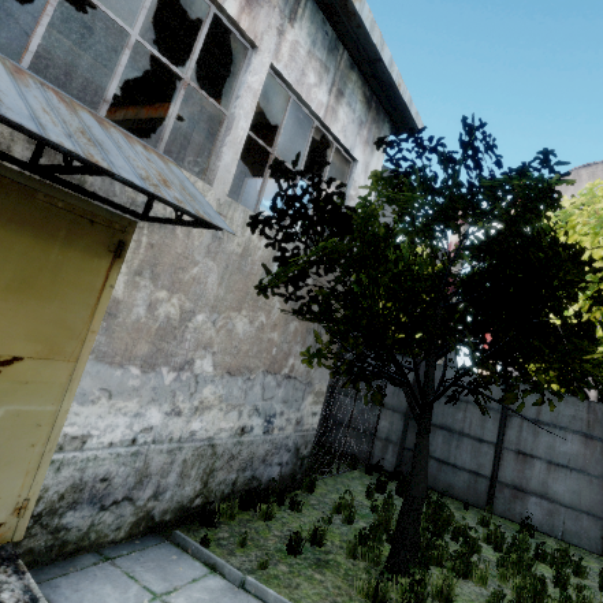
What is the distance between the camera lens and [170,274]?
6780 millimetres

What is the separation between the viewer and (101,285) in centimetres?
594

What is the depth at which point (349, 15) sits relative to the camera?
8.39m

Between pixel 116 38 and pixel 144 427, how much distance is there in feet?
35.1

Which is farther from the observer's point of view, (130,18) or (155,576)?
(130,18)

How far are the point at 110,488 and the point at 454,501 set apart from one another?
1009 centimetres

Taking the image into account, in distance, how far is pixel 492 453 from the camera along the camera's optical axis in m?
12.8

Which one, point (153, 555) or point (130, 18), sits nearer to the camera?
point (153, 555)

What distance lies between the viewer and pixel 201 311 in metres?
7.42

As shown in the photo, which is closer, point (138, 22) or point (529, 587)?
point (138, 22)

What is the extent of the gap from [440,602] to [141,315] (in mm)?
6417

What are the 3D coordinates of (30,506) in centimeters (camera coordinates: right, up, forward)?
(-312, -235, 586)

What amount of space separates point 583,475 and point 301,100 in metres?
11.9

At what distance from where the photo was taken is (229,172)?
7.30 metres

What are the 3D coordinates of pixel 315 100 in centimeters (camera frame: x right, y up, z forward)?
(31, 425, 878)

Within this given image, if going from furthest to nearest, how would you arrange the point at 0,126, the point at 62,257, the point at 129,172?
the point at 62,257 > the point at 0,126 > the point at 129,172

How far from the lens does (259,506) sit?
30.1 feet

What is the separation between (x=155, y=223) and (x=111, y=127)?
4.79 feet

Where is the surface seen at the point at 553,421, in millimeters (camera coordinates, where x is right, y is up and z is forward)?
(7161, -3348, 12052)

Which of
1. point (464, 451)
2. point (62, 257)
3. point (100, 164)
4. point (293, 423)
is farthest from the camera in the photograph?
point (464, 451)

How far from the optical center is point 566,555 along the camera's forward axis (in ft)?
34.3

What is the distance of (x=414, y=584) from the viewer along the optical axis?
7069 mm

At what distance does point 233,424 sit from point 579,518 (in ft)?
31.8
